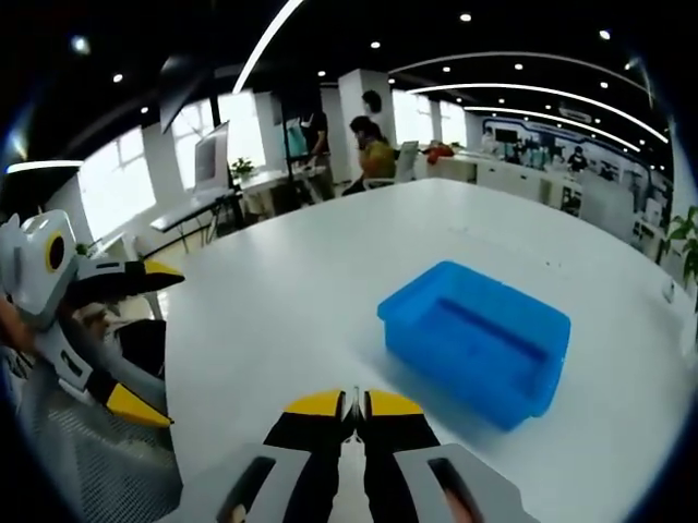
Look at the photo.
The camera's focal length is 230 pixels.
From where the picture was taken, the surface at (x=386, y=215) is about 566mm away.
The distance between the camera and the surface at (x=428, y=385) comes out to 182mm.
Weighing the surface at (x=411, y=265) against the surface at (x=225, y=263) for camera distance, the nearer is the surface at (x=411, y=265).
In the depth comparison of the surface at (x=416, y=99) and the surface at (x=313, y=123), the closer one is the surface at (x=313, y=123).
The distance between the lens and the surface at (x=386, y=122) is 3492mm.
A straight line from the surface at (x=313, y=123) to the surface at (x=428, y=385) would be 2613mm long.
